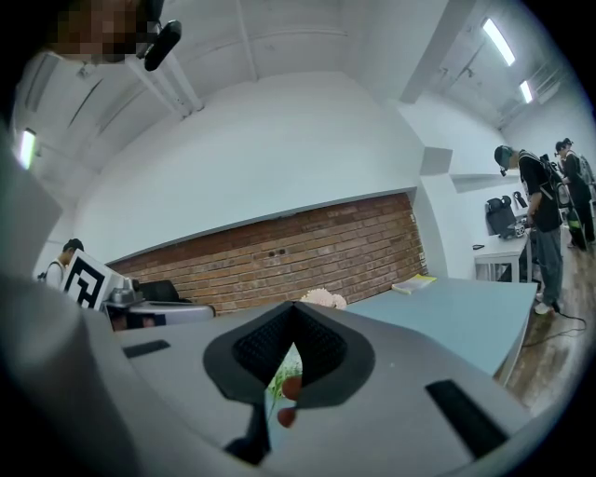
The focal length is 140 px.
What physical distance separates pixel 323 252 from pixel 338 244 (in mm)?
112

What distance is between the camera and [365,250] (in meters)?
0.899

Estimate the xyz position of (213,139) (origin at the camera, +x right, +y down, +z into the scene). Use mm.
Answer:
(-671, -780, 929)

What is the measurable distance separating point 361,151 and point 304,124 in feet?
1.572

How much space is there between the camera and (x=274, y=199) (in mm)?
827

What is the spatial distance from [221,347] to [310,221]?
0.918 metres

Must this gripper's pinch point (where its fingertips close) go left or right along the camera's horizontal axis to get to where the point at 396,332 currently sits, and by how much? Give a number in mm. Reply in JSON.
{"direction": "right", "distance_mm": 56}

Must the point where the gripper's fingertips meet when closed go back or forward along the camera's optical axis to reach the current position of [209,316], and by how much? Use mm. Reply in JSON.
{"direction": "forward", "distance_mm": 39}

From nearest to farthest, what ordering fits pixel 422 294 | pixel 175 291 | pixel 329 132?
pixel 422 294 → pixel 175 291 → pixel 329 132

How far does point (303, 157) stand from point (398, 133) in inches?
31.33

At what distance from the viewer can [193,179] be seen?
0.877 metres

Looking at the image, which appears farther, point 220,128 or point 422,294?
point 220,128

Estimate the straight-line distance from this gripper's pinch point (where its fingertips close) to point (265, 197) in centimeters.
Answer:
79.7

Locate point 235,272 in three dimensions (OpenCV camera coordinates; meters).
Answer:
(-0.414, 0.260, 0.903)

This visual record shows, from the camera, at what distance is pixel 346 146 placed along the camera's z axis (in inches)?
34.34

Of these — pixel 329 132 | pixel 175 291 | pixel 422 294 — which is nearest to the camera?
pixel 422 294

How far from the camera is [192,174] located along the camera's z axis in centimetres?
88.4

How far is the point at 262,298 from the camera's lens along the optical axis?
87.0 cm

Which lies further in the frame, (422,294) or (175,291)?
(175,291)

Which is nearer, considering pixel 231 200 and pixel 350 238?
pixel 231 200

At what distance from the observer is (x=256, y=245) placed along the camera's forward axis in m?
0.928

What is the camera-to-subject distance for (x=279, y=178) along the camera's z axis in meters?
0.847

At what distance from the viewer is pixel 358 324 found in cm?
6.3

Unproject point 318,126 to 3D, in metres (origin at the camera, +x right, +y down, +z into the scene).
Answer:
(0.176, -0.822, 0.909)

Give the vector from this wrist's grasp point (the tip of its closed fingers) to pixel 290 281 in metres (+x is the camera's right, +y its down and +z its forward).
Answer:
(-0.030, 0.253, 0.777)

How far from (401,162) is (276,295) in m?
1.318

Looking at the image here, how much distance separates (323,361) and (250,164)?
1028 mm
